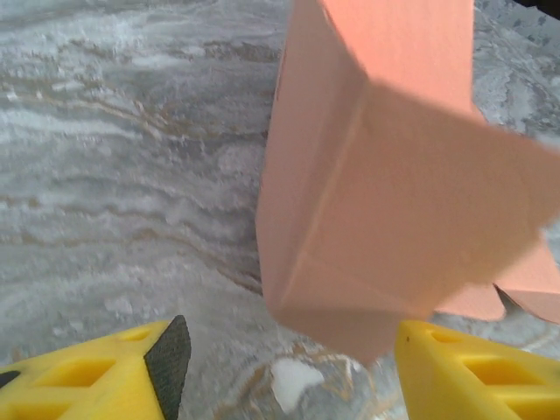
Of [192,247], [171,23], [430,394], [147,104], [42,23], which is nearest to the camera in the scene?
[430,394]

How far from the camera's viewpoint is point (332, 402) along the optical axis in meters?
0.136

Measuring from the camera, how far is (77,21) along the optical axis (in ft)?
0.794

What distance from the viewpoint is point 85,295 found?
13.6cm

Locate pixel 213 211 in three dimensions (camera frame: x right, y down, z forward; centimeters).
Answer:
(-3.6, 0.0, 17.6)

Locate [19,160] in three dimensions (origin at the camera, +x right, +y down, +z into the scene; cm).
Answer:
(-12.8, -2.4, 16.4)

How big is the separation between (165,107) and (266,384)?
168mm

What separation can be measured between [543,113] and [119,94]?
1.311ft

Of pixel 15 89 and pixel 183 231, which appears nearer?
pixel 183 231

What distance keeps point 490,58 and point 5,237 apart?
49.4 cm

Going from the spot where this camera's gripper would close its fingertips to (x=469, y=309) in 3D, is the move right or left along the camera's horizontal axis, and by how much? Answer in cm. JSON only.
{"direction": "right", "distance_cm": 9.0}

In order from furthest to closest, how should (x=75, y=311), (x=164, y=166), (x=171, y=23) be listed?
(x=171, y=23), (x=164, y=166), (x=75, y=311)

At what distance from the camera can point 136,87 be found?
0.711 ft

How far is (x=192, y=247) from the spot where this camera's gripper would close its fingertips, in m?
0.083

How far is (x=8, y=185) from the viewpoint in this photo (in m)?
0.155

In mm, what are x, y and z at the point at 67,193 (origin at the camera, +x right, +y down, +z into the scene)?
(-102, -8, 160)

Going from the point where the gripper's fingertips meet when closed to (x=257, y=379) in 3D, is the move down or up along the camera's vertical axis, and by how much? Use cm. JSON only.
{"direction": "down", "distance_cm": 3.1}

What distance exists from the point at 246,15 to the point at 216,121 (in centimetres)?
15.6

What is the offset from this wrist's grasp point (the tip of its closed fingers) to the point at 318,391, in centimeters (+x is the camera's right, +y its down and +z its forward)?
(1.3, 3.8, 4.4)

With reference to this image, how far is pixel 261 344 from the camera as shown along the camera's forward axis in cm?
14.3

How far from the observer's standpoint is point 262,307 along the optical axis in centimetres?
15.2

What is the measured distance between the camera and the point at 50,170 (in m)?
0.165

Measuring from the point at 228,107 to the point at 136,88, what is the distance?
5.9cm

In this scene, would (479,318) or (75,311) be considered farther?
(479,318)

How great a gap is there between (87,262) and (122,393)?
100 millimetres

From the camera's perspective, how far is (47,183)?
16.1cm

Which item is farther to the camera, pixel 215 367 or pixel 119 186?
pixel 119 186
